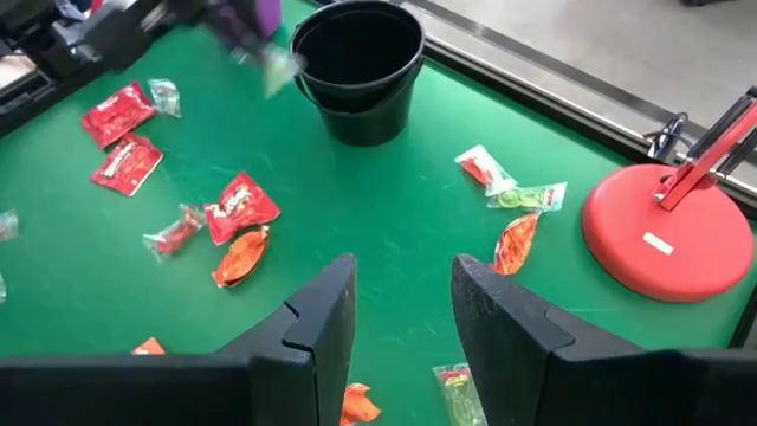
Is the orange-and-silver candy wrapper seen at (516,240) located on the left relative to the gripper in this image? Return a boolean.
False
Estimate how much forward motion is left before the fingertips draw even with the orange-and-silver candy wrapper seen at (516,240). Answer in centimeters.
25.5 centimeters
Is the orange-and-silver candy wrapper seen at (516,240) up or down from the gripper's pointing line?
Down
